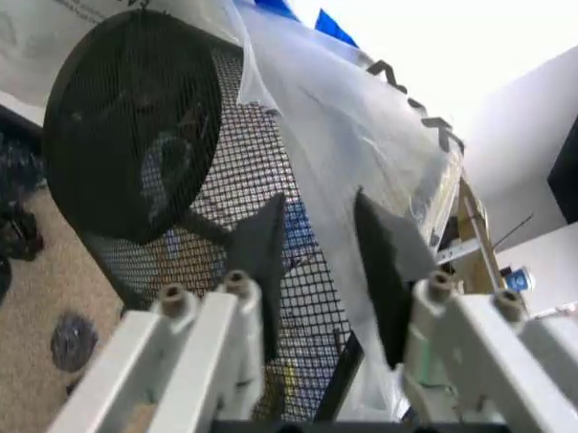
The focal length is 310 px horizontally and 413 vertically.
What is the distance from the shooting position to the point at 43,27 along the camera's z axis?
0.792 ft

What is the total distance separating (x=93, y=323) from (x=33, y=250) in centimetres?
11.2

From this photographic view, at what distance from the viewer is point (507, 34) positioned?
485mm

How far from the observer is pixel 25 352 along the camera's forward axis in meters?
0.39

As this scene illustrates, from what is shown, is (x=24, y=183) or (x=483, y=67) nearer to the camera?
(x=24, y=183)

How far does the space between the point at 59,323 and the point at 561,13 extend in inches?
32.43

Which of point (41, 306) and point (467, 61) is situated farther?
point (467, 61)

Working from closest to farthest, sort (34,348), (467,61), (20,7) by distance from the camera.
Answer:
(20,7) → (34,348) → (467,61)

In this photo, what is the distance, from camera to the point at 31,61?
256mm

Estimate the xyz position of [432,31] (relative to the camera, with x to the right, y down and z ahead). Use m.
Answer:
(0.210, -0.204, 0.448)

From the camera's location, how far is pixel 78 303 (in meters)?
0.46

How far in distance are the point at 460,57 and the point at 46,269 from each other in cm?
67.4

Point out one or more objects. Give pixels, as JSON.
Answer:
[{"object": "bin", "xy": [248, 162]}]

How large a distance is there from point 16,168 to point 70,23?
269mm

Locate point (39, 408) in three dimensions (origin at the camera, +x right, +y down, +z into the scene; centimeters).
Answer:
(-31.1, 18.0, 38.8)

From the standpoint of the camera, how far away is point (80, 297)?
18.35 inches

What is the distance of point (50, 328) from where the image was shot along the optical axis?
1.379 ft

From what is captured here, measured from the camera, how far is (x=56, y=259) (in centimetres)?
45.1
